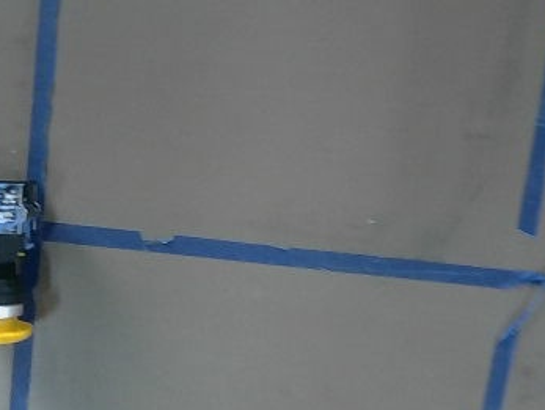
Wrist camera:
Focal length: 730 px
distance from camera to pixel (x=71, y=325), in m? Approx. 0.360 meters.
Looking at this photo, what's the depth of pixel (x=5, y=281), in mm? Approx. 329 millimeters.
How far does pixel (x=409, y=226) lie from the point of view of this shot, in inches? Approx. 14.4 inches.
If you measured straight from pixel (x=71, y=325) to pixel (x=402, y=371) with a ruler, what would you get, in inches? Approx. 6.7 inches.
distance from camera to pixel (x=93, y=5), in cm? Approx. 34.4 centimeters.
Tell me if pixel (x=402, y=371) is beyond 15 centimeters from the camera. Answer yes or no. Yes.
